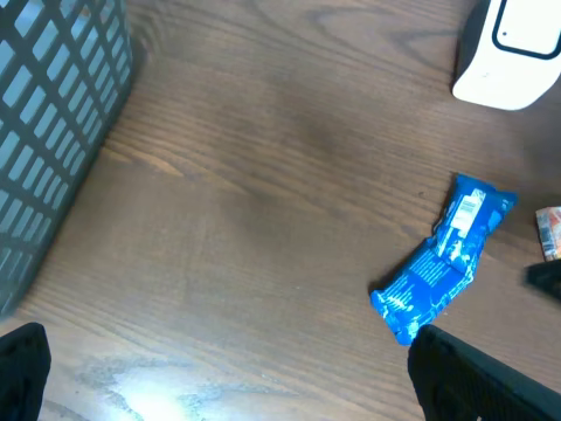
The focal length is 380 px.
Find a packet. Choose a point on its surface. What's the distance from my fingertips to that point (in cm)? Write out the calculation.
Where the fingertips would meet: pixel (223, 346), depth ≈ 9.5 cm
Packet: pixel (438, 270), depth ≈ 36.9 cm
Forward = object depth − fingertip depth = 36.9 − 9.5 = 27.4 cm
Right of the fingertips ≈ 20.8 cm
Down from the fingertips ≈ 2.4 cm
Distance = √(forward² + right² + down²) = √(27.4² + 20.8² + 2.4²) = 34.5 cm
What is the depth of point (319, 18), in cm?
48.2
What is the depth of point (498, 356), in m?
0.373
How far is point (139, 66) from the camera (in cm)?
46.3
